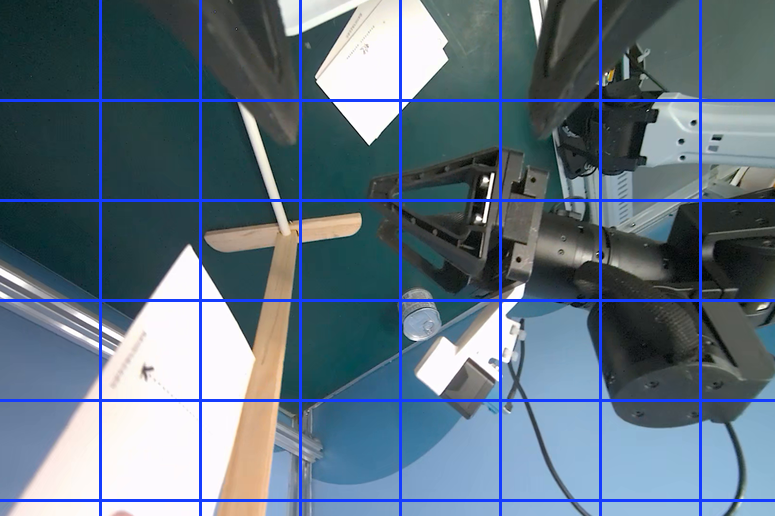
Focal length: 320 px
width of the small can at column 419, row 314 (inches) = 3
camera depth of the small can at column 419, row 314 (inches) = 23
